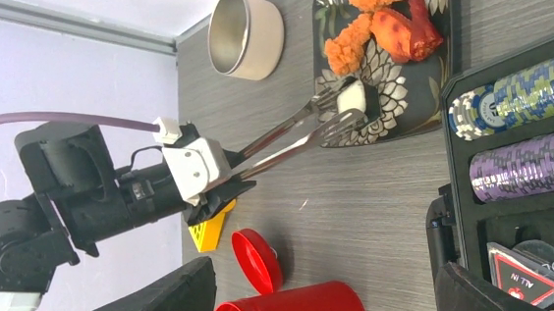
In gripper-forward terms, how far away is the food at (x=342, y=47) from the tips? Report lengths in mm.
363 mm.
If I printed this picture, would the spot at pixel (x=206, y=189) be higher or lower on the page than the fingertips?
Higher.
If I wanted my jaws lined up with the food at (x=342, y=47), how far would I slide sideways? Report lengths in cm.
Right 1.5 cm.
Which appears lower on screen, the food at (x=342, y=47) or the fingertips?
The fingertips.
